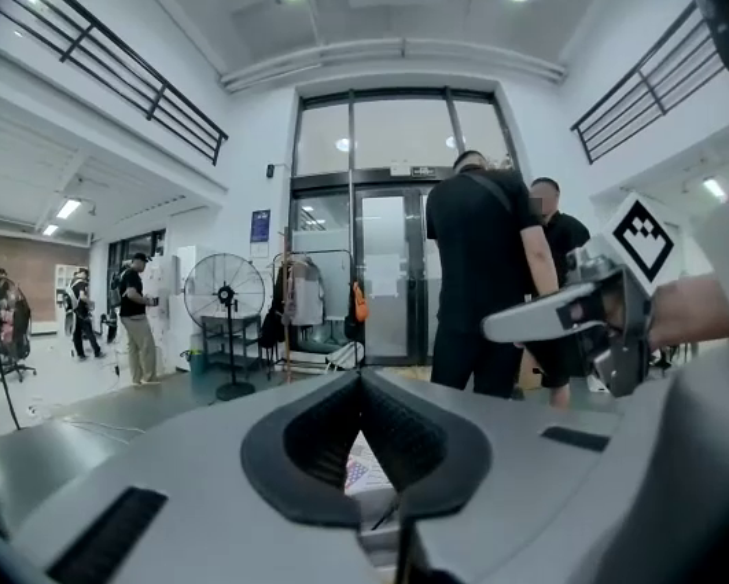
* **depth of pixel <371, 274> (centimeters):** 281
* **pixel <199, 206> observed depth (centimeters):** 267
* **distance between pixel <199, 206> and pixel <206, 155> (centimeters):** 84
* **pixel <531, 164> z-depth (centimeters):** 230
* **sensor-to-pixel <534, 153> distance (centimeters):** 228
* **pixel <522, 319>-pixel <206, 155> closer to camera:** pixel <522, 319>
